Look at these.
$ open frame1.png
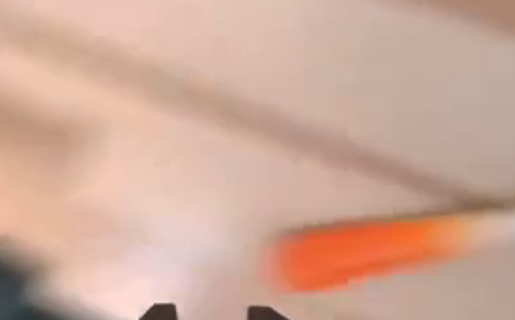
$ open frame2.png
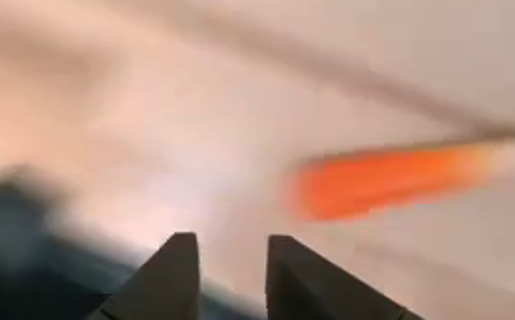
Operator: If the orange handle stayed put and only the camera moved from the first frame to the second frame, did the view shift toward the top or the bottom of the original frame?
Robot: the bottom
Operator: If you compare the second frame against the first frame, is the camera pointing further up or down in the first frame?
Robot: up
